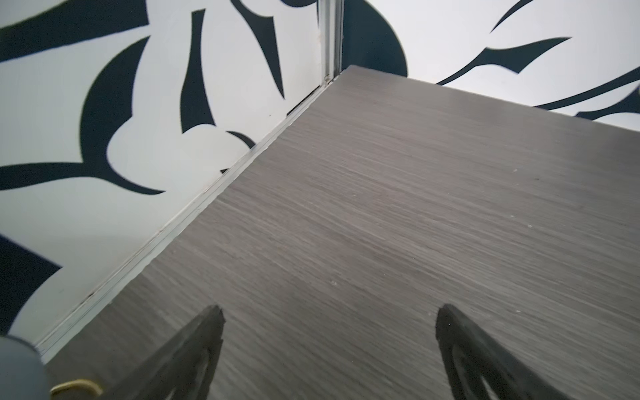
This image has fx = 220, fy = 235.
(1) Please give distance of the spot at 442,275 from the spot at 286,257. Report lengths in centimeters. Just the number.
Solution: 12.3
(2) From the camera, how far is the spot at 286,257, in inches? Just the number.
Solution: 7.2
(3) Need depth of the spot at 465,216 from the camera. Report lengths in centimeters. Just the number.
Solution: 21.0
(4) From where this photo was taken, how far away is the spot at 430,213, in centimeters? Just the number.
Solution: 21.2
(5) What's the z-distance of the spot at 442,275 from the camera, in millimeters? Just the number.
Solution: 173
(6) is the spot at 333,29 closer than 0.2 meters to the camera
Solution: no
